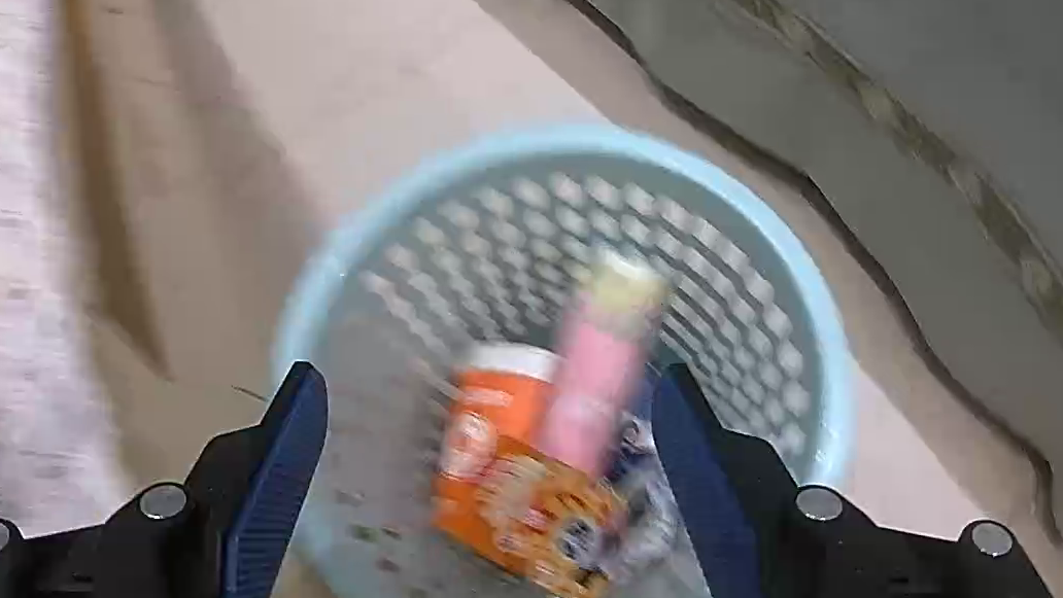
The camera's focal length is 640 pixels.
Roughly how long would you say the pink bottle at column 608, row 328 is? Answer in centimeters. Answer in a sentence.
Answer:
The estimated length of the pink bottle at column 608, row 328 is 12.8 cm.
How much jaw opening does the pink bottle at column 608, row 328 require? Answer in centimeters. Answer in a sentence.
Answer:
From the image, the width of the pink bottle at column 608, row 328 is estimated at 5.2 cm.
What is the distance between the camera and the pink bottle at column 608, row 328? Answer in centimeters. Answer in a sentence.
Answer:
From where the picture was taken, the pink bottle at column 608, row 328 is about 37.0 cm away.
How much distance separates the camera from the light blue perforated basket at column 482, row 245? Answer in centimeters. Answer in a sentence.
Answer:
From where the picture was taken, the light blue perforated basket at column 482, row 245 is about 37.5 cm away.
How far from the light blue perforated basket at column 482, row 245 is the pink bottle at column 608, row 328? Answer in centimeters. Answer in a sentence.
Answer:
A string stretched from the pink bottle at column 608, row 328 to the light blue perforated basket at column 482, row 245 would measure 8.9 cm.
